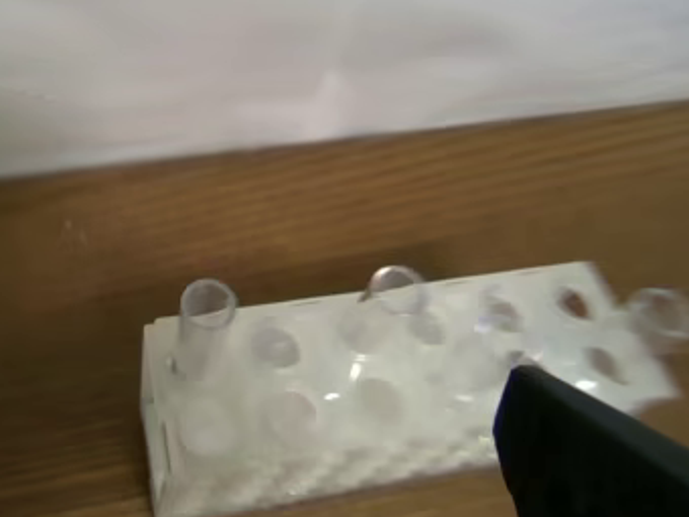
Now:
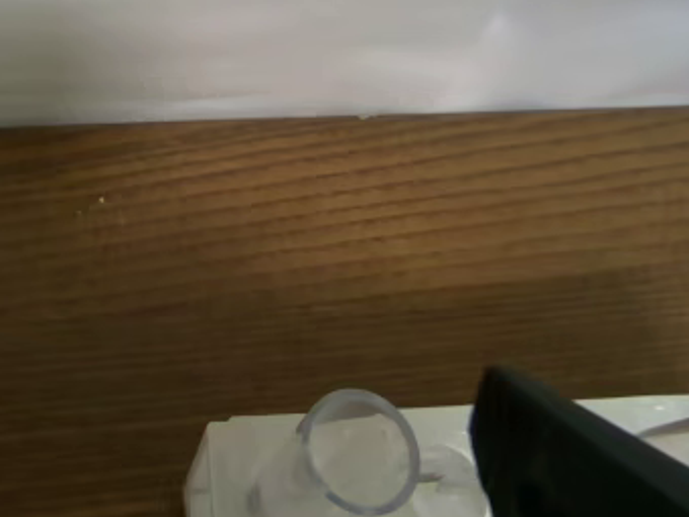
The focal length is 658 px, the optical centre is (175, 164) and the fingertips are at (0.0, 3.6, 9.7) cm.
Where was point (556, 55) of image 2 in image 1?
[374, 96]
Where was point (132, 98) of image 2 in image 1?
[83, 150]
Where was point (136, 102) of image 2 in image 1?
[86, 152]
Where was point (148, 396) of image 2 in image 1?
[113, 352]
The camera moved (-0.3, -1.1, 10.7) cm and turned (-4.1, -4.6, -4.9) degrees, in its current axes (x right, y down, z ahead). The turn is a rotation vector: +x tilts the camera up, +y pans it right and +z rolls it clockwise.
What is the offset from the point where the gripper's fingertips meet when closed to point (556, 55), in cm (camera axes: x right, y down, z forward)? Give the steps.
Match in image 1: (374, 96)
Lens distortion: small
Without the rotation = (374, 96) rotated by (4.1, 4.6, 4.9) degrees = (443, 66)
Shift in x = 443 - 556 = -113 px
Pixels from centre = 443 - 175 = 268 px
Depth = (focal length * move right - pixels from centre * move ahead) / shift = (658 * (-0.3) - 268 * 10.7) / (-113) = (-197.4 - 2867.6) / (-113) = -3065 / (-113) = 27.1 cm
Right of the camera ~ 15.8 cm
Down from the camera ~ -4.5 cm
From the fingertips = (right, down, depth) - fingertips = (15.8, -4.5, 27.1) - (0.0, 3.6, 9.7) = (15.8, -8.1, 17.4) cm
Between the fingers? no
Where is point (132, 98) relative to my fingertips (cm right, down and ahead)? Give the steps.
Match in image 1: (83, 150)
Lens distortion: small
Without the rotation = (83, 150) rotated by (4.1, 4.6, 4.9) degrees = (140, 98)
Shift in x = 140 - 132 = 8 px, too small to triangulate
Depth ~ 27.7 cm
Right of the camera = (x - centre x) * depth / focal length = (132 - 175) * 27.7 / 658 = -1.8 cm
Down from the camera = (y - centre y) * depth / focal length = (98 - 164) * 27.7 / 658 = -2.8 cm
From the fingertips = (right, down, depth) - fingertips = (-1.8, -2.8, 27.7) - (0.0, 3.6, 9.7) = (-1.8, -6.4, 18.0) cm
Between the fingers? no
